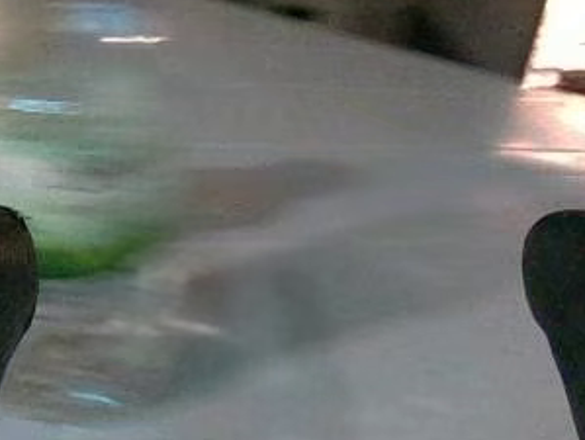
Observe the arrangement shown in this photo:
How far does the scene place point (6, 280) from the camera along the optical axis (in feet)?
0.271

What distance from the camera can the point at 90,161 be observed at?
0.620 ft

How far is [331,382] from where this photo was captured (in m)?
0.262

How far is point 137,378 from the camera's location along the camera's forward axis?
9.14 inches

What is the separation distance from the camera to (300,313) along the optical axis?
0.971 ft

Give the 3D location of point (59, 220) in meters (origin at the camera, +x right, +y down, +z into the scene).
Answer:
(-0.057, 0.000, 0.191)

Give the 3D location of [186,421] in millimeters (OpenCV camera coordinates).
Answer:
(-31, 59, 234)

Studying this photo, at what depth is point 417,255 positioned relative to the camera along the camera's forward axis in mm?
356

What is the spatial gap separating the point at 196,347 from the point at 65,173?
3.87 inches

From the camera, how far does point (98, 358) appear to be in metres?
0.214

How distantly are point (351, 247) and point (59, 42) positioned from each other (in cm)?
19.9

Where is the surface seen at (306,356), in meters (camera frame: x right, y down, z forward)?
(0.004, 0.046, 0.273)

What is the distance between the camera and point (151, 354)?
0.773ft

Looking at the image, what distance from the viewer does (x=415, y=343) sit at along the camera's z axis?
29.1cm
